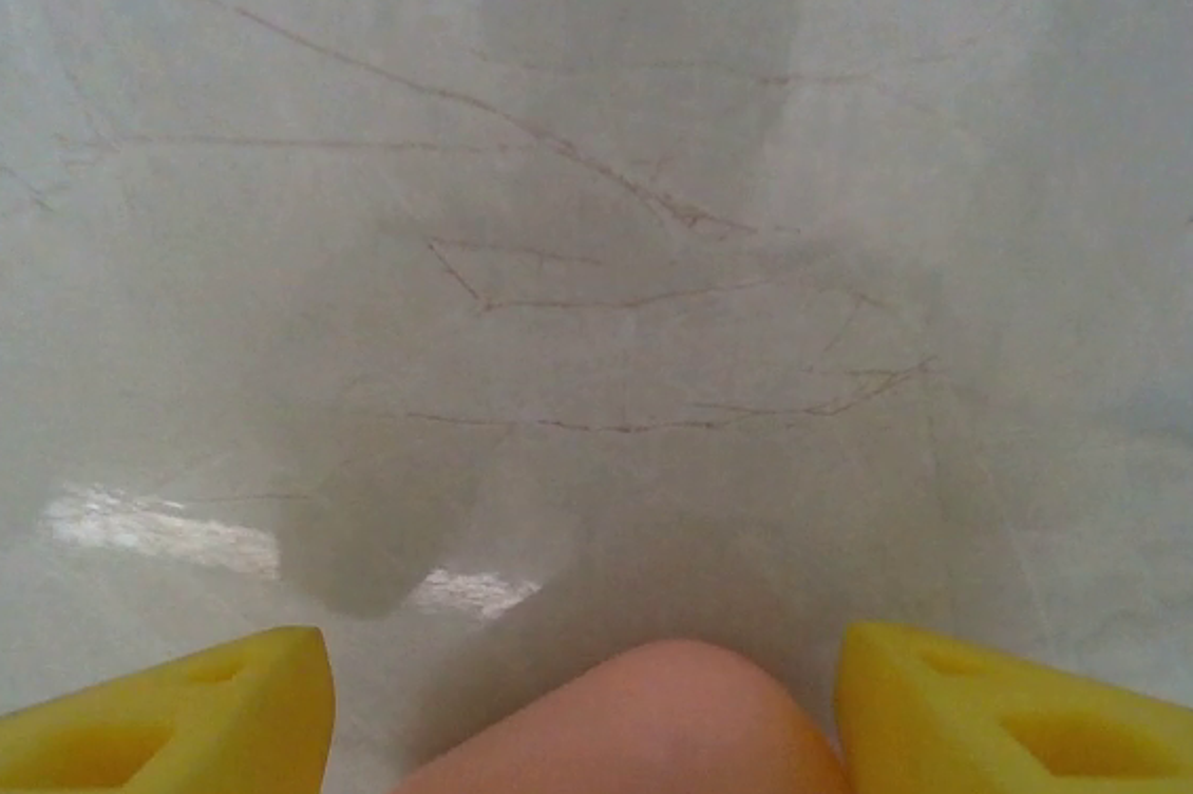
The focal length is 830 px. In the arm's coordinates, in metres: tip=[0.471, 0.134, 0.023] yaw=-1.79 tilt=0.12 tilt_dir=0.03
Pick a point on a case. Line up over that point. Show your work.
Case: pixel (619, 754)
Spot straight below the gripper: (579, 668)
Offset right in the picture ~ 0.004 m
Offset up in the picture ~ -0.002 m
Picture right, in the arm's axes = (cos(yaw), sin(yaw)) = (cos(-1.79), sin(-1.79)) = (-0.217, -0.976)
Picture up, in the arm's axes = (-sin(yaw), cos(yaw)) = (0.976, -0.217)
Move = offset right * picture right + offset up * picture up = 0.004 * (-0.217, -0.976) + (-0.002) * (0.976, -0.217) = (-0.003, -0.003) m
Target = tip + move = (0.471, 0.134) + (-0.003, -0.003) = (0.468, 0.131) m
Distance to move = sqrt((-0.003)**2 + (-0.003)**2) = 0.004 m
Lined up already (within 0.02 m)? 0.004 < 0.02, so yes
